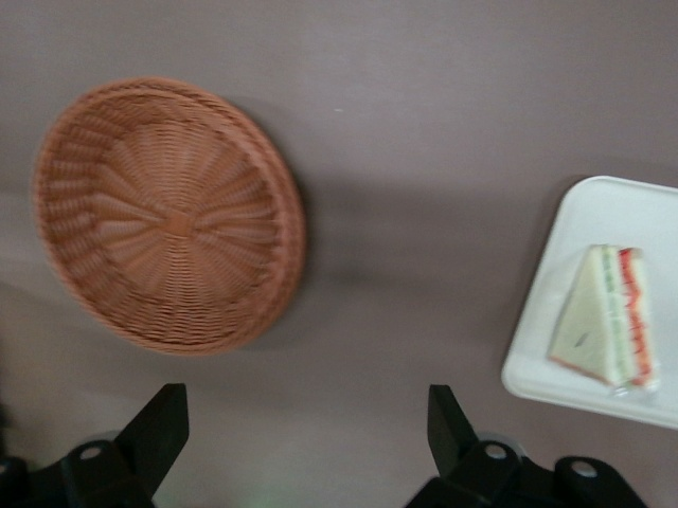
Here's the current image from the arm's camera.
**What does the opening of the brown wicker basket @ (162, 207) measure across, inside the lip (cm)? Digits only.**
27.5

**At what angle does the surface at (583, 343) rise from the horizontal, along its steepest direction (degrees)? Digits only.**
89

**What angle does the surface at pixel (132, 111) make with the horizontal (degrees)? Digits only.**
56

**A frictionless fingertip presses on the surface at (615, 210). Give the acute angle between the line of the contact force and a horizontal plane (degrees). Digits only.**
89

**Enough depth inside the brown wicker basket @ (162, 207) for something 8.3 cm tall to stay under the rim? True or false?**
False

